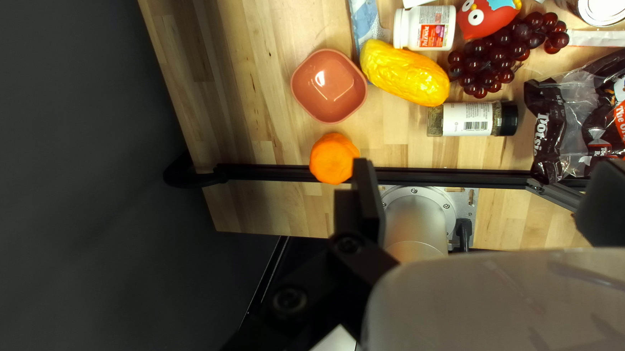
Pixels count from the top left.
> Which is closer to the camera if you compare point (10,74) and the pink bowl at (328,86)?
point (10,74)
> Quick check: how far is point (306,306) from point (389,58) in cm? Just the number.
40.7
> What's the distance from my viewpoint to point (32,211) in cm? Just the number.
43.9
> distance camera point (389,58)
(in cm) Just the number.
44.9
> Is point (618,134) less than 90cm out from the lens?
yes
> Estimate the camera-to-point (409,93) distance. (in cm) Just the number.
45.6
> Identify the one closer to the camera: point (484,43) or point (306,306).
point (306,306)
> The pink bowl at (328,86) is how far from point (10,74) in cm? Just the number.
36.0
